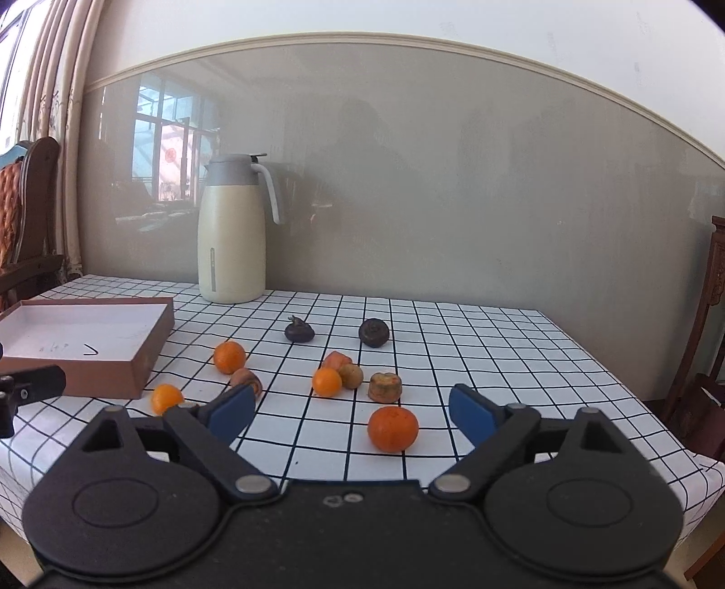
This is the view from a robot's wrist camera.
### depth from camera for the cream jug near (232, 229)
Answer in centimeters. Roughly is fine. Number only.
56

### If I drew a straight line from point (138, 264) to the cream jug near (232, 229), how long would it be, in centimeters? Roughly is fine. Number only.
38

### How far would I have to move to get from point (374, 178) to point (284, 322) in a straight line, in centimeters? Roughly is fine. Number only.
34

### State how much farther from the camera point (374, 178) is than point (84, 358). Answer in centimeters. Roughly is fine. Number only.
30

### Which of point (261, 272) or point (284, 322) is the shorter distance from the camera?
point (284, 322)

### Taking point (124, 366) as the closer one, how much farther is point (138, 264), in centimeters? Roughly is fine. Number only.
45

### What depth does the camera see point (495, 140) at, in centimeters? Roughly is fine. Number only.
60

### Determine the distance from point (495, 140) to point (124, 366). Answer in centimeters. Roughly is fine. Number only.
74

